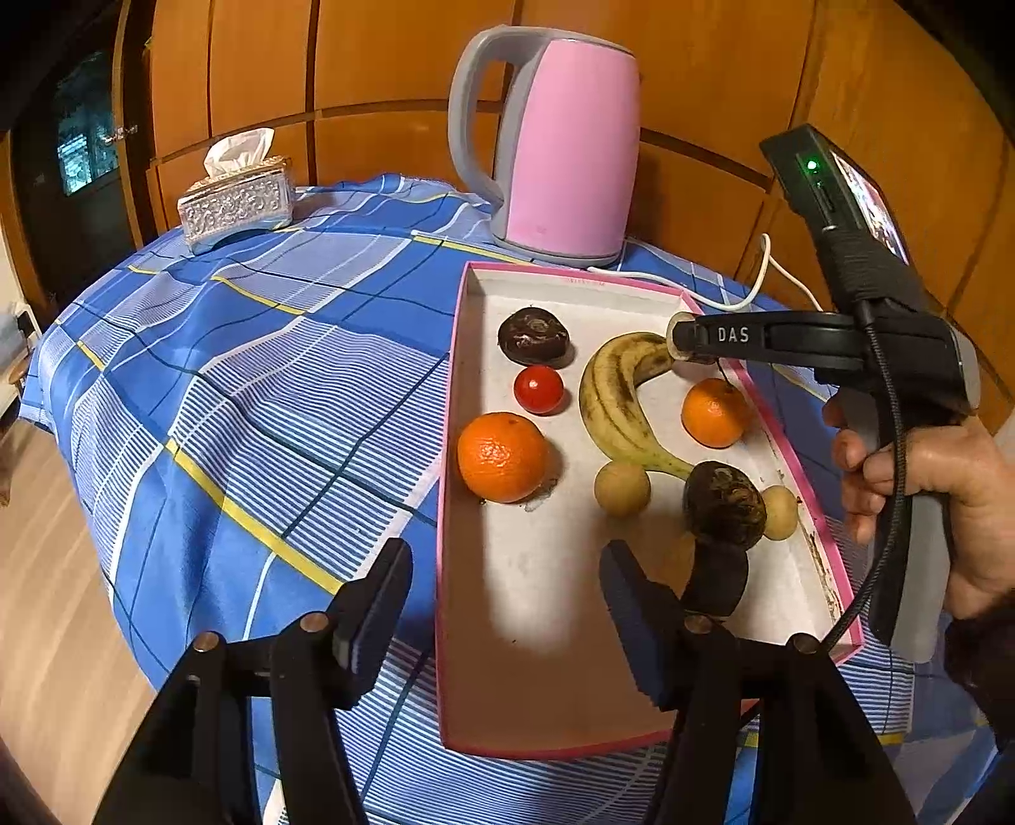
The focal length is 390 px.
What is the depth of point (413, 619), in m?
0.135
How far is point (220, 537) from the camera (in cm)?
14.3
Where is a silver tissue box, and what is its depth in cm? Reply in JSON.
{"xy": [235, 204], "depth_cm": 35.3}
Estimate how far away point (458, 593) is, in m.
0.143
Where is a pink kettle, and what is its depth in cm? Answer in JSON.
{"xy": [565, 153], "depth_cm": 26.7}
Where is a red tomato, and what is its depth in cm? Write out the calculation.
Position in the image: (538, 389)
Opposite edges: (513, 390), (566, 390)
Size in pixels = 566 - 513 = 53 px
True size: about 2.8 cm
Depth = focal length * true size / size in pixels = 390 * 2.8 / 53 = 20.6 cm
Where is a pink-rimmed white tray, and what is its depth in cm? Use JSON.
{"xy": [445, 508], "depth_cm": 13.9}
